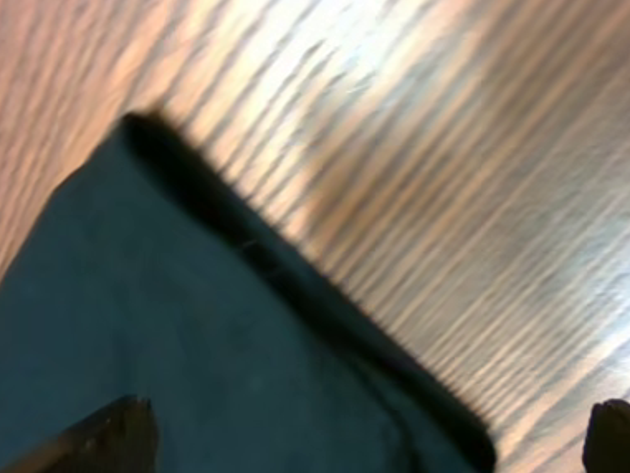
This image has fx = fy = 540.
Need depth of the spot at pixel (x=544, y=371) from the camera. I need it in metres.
Somewhere near 0.160m.
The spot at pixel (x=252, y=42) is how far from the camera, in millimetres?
I'd say 146mm.
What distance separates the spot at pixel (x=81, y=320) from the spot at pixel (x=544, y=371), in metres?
0.156m
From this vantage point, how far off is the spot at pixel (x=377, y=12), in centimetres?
Depth: 13.5cm.
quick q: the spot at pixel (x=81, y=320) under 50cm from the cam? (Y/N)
Y
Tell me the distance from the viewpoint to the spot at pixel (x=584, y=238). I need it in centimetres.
Maybe 14.2cm.
